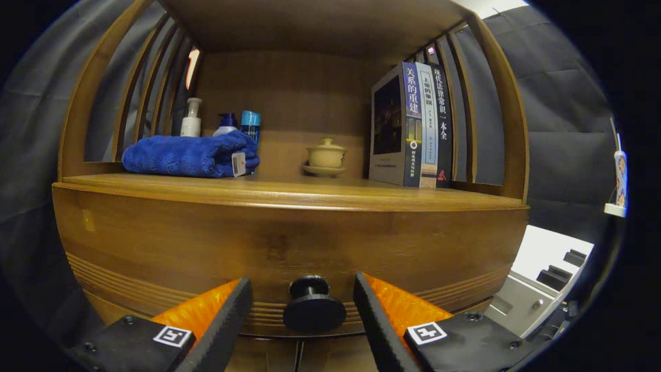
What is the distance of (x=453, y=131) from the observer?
1.125ft

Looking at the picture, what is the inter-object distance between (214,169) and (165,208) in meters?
0.126

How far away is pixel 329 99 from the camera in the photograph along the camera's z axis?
0.516 meters

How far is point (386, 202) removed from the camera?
0.165 meters

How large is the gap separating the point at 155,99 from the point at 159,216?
364mm

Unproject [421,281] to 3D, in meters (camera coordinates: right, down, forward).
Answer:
(0.087, 0.099, 0.177)

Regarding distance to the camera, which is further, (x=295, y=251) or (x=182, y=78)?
(x=182, y=78)

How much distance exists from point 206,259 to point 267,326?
3.25 inches

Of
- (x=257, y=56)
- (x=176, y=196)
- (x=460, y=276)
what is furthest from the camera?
(x=257, y=56)

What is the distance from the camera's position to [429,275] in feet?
0.587

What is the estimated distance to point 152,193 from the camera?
12.9 cm

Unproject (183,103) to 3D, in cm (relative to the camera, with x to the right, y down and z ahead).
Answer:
(-34.4, -23.6, 41.8)

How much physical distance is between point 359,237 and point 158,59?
49.3cm

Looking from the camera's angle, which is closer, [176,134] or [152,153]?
[152,153]

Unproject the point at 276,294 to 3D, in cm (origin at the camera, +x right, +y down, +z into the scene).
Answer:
(-4.0, 9.7, 15.1)

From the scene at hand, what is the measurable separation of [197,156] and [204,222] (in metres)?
0.133

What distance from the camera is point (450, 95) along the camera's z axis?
0.337 meters

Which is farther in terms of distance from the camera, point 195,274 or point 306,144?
point 306,144

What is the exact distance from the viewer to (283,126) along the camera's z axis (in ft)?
1.662

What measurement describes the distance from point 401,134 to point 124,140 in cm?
45.7

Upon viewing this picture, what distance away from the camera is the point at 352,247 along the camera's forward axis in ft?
0.524

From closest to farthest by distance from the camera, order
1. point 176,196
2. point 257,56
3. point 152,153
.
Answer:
point 176,196, point 152,153, point 257,56

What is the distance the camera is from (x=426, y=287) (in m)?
0.180
